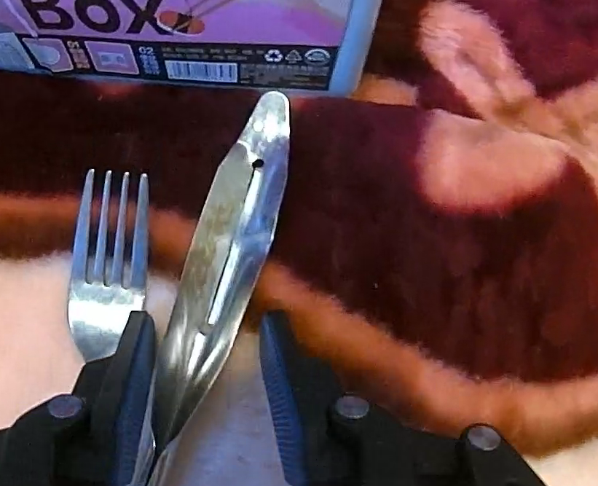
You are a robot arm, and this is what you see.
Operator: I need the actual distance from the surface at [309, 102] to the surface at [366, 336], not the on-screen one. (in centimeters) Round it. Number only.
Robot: 8
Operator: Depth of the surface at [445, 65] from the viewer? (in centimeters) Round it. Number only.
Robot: 19
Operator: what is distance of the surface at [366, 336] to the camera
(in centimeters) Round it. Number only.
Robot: 13
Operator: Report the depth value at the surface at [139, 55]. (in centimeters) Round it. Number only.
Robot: 14
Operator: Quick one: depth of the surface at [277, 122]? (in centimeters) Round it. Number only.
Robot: 14
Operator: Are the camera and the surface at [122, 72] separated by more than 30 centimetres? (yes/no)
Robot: No.
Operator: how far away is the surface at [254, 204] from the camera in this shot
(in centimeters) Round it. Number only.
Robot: 13
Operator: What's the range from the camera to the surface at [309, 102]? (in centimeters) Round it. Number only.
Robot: 16
